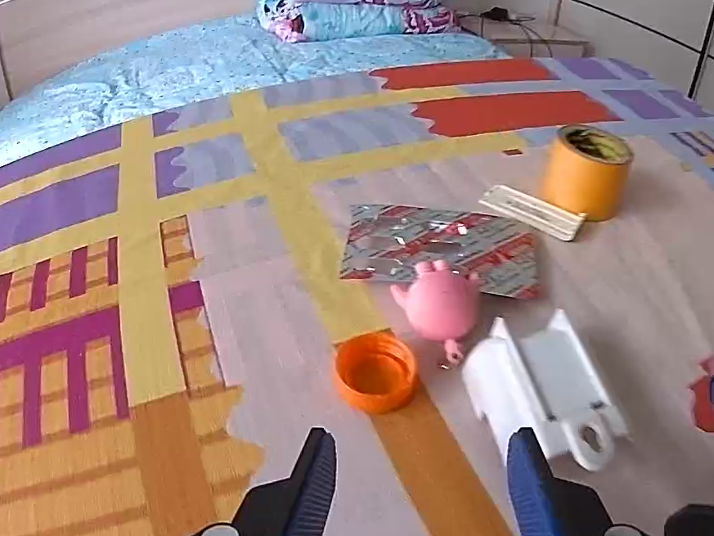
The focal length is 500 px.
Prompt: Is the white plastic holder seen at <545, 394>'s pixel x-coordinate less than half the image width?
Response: no

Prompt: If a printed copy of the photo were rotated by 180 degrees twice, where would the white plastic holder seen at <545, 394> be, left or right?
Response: right

